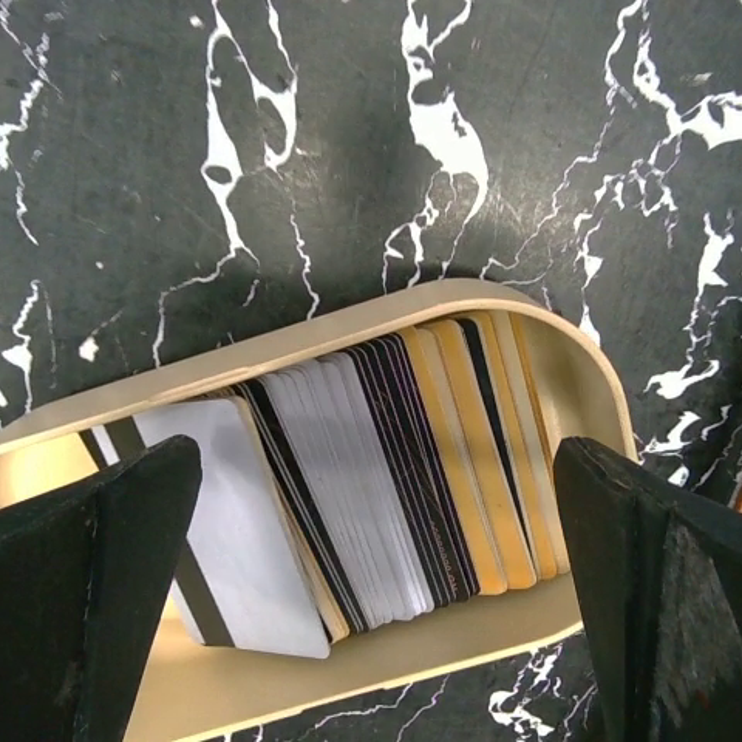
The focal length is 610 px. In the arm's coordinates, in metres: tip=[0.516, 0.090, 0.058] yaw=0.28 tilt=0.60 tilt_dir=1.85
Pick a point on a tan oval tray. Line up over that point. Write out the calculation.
Tan oval tray: pixel (200, 694)
Going straight down, the gripper lands at: (377, 425)
Gap right in the image ≈ -0.054 m
Gap up in the image ≈ -0.086 m
Image right, in the arm's axes = (cos(yaw), sin(yaw)) = (cos(0.28), sin(0.28)) = (0.961, 0.276)
Image up, in the arm's axes = (-sin(yaw), cos(yaw)) = (-0.276, 0.961)
Move = gap right × image right + gap up × image up = -0.054 × (0.961, 0.276) + (-0.086) × (-0.276, 0.961) = (-0.028, -0.098) m
New position = tip + move = (0.516, 0.090) + (-0.028, -0.098) = (0.488, -0.008) m
Length of the move = √((-0.028)² + (-0.098)²) = 0.102 m
Lined up before moving (within 0.02 m)? 0.102 ≥ 0.02, so no
